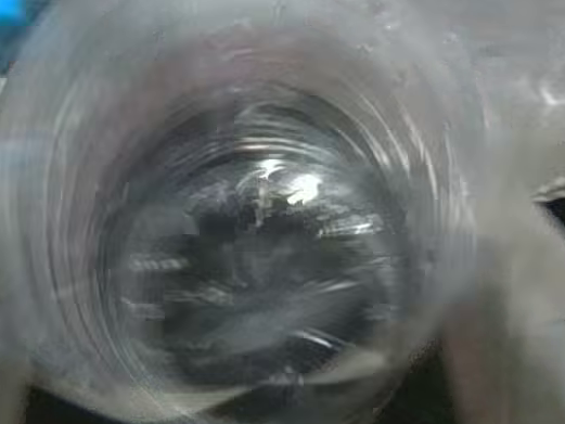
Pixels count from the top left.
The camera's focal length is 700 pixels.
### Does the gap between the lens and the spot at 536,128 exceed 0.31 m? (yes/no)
No.

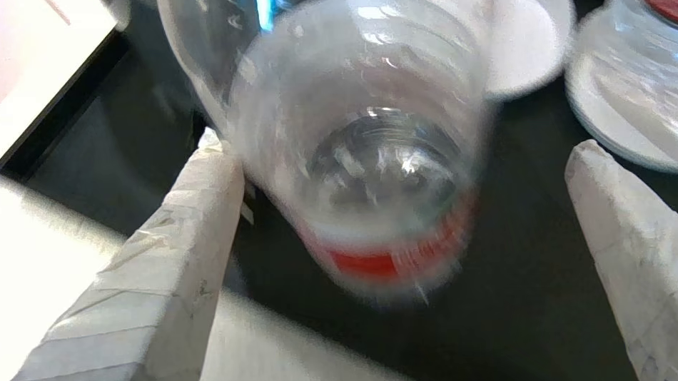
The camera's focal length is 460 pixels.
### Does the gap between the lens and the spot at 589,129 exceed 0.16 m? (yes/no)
Yes.

